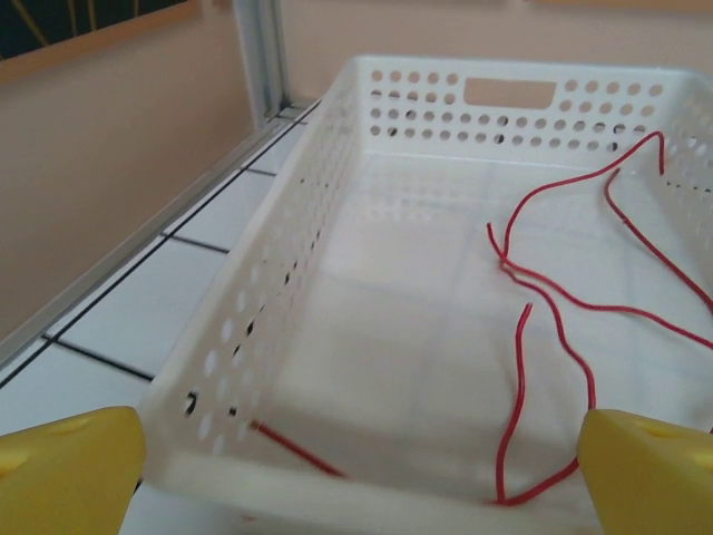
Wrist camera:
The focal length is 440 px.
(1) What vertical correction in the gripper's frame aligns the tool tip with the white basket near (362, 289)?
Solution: down: 56 mm
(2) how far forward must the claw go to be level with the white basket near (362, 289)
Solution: 164 mm
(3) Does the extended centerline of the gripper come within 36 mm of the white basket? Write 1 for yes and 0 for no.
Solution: 0
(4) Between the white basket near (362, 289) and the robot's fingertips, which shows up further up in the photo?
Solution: the white basket near (362, 289)
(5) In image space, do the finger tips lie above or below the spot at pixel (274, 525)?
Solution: above
